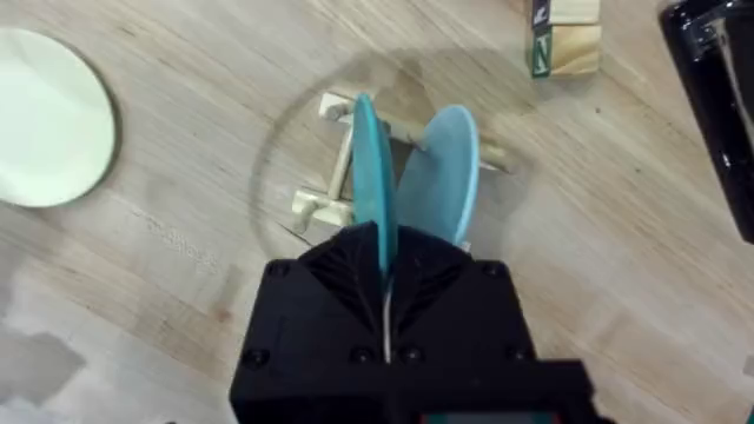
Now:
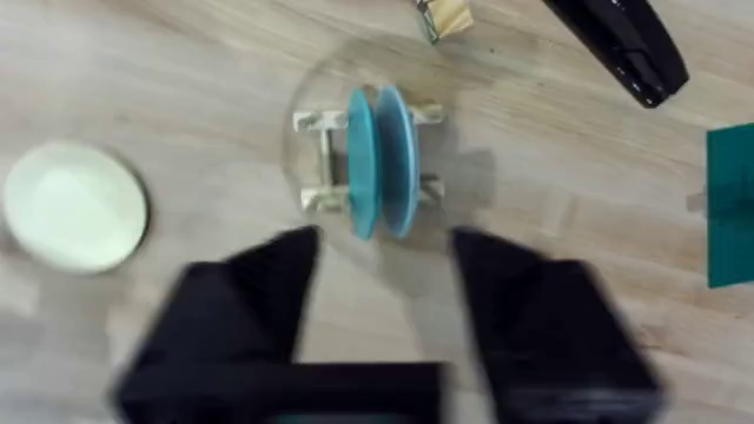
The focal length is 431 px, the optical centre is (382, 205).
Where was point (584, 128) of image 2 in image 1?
[667, 239]
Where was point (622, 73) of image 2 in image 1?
[735, 193]
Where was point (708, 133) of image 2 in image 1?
out of view
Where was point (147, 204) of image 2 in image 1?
[116, 146]
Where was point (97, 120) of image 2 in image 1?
[88, 20]
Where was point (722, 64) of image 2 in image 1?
out of view
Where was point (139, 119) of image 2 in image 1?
[142, 38]
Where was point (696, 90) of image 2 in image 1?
out of view
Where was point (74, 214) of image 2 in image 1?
[18, 126]
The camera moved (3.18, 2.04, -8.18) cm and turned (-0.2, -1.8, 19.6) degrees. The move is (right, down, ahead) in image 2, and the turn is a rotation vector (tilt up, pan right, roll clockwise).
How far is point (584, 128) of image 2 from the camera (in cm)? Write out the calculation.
Match in image 1: (667, 239)
Lens distortion: small
Corrected for the turn = (667, 239) rotated by (0.2, 1.8, -19.6) degrees = (681, 136)
Disparity in x = 681 - 584 = 97 px
Pixels from centre = 681 - 382 = 299 px
Depth = (focal length × move right - pixels from centre × move ahead) / disparity = (431 × 3.18 - 299 × (-8.18)) / 97 = (1370.58 - (-2445.82)) / 97 = 3816.4 / 97 = 39.3 cm
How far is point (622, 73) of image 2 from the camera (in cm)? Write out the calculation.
Match in image 1: (735, 193)
Lens distortion: small
Corrected for the turn = (735, 193) rotated by (0.2, 1.8, -19.6) degrees = (733, 68)
Disparity in x = 733 - 622 = 111 px
Pixels from centre = 733 - 382 = 351 px
Depth = (focal length × move right - pixels from centre × move ahead) / disparity = (431 × 3.18 - 351 × (-8.18)) / 111 = (1370.58 - (-2871.18)) / 111 = 4241.76 / 111 = 38.2 cm
